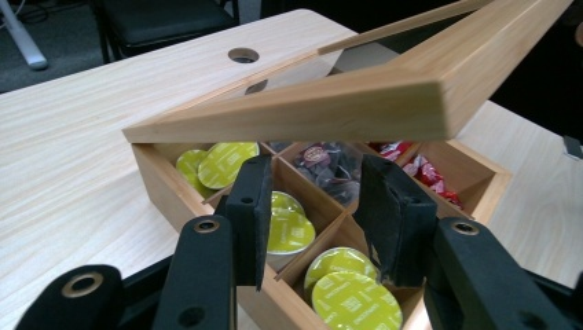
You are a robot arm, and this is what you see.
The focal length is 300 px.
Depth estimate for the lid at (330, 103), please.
0.07 meters
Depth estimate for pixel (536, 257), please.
0.30 meters
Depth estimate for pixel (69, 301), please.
0.05 meters
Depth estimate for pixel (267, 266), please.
0.18 meters
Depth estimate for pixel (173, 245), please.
0.25 meters
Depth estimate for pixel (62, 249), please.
0.24 meters
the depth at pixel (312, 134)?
0.08 meters
